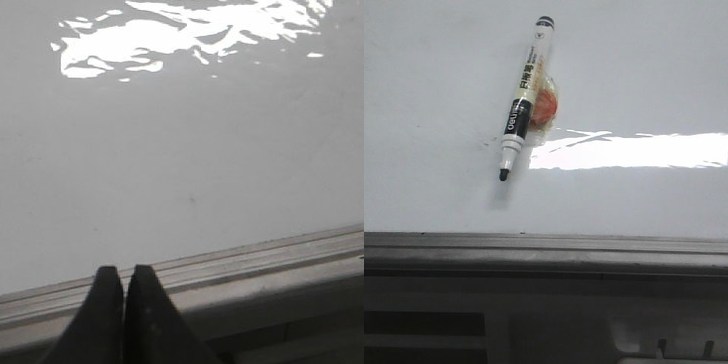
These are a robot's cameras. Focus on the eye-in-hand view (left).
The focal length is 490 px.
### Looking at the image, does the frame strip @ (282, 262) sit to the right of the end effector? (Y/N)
Y

